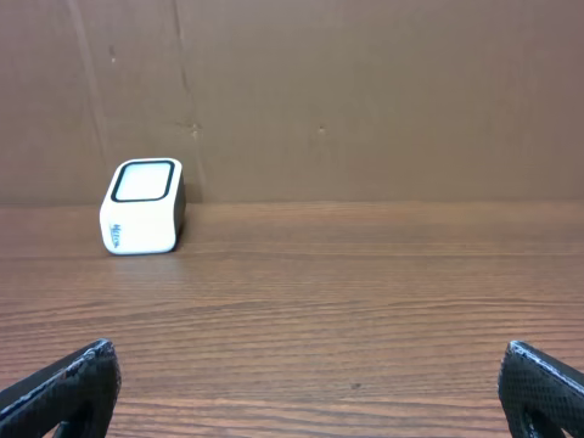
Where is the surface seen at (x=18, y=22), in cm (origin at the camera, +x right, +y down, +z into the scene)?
(-37.7, -27.2, 55.5)

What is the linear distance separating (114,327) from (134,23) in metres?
0.410

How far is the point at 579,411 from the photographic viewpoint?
6.6cm

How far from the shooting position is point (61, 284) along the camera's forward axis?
45.6 cm

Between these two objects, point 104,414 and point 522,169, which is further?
point 522,169

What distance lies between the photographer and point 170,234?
498mm

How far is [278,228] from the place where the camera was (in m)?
0.562

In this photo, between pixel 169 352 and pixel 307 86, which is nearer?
pixel 169 352

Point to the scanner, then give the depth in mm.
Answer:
(142,203), 495 mm

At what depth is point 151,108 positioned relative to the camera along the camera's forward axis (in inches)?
23.47

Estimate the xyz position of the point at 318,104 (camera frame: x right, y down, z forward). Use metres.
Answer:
(0.039, -0.169, 0.579)

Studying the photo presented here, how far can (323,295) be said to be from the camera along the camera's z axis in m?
0.418

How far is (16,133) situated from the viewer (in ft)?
2.048

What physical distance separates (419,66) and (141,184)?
1.356 feet

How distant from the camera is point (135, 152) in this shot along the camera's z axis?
62.7 cm

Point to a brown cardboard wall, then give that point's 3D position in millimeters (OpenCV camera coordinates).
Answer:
(409, 99), at (172, -175, 569)

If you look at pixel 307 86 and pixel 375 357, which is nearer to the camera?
pixel 375 357

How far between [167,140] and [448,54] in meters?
0.431

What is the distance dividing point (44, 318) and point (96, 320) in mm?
56
